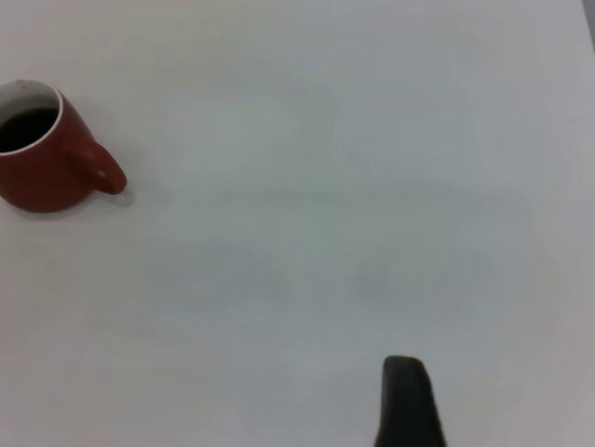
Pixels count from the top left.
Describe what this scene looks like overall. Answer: A dark red mug sits on a plain, pale grey surface near the left edge, partly cut off by the frame. A dark gripper finger pokes in from the bottom, right of center. The rest of the surface is empty.
does the spot at (89, 378) exceed 29 inches in distance from the camera Answer: No
The spot at (89, 378) is how far from the spot at (225, 39)? Roughly is fine. Tell me briefly. Answer: Just about 15 inches.
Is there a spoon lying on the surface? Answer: No, there isn't.
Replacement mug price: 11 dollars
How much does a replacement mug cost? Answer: A replacement mug costs 11 dollars.
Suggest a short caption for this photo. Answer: A lone red mug rests on a pale tabletop as a gripper looks on.
Estimate the camera's range to the cup seen at (37, 175). Roughly is fine. Tell me briefly. Answer: The depth is 20 inches.
